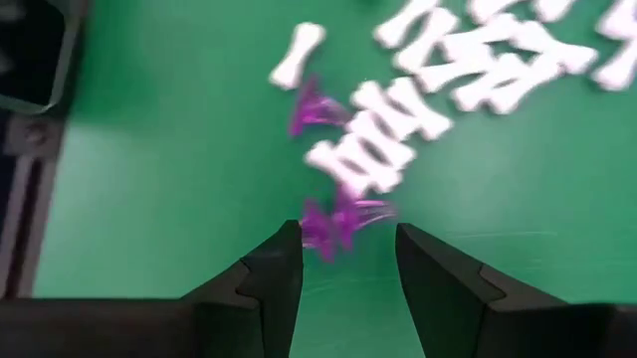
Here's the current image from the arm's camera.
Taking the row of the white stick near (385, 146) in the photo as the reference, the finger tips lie below it.
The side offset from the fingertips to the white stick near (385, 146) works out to 1.2 cm right.
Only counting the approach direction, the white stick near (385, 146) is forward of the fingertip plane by 1.7 cm.
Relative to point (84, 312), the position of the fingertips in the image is higher.
